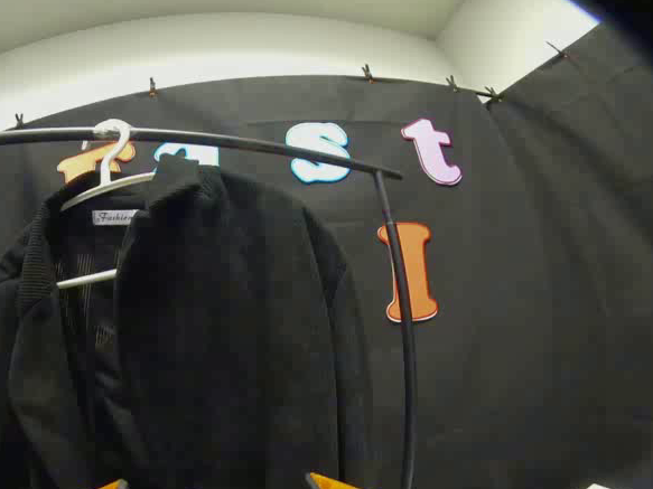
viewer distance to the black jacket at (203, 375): 23.7 cm
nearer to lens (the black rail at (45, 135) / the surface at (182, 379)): The surface at (182, 379)
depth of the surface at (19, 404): 19.4 cm
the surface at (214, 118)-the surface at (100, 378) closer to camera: The surface at (100, 378)
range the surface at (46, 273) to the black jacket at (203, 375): 19.0 cm
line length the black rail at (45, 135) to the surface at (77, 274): 19.1 cm
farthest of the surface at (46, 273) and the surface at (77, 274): The surface at (77, 274)
